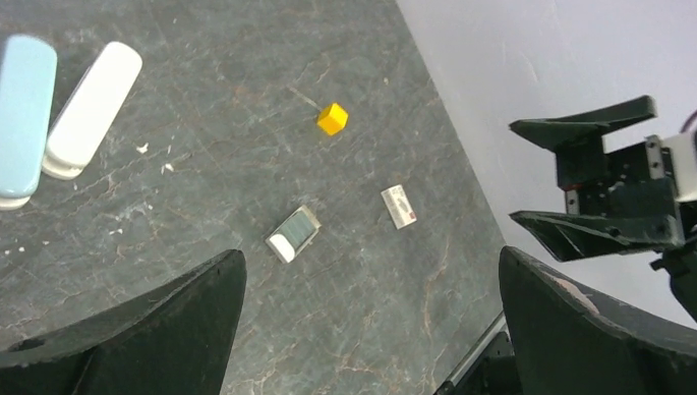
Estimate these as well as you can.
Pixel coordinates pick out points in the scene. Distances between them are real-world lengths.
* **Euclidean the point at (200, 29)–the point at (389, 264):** 34 centimetres.
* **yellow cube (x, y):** (333, 118)
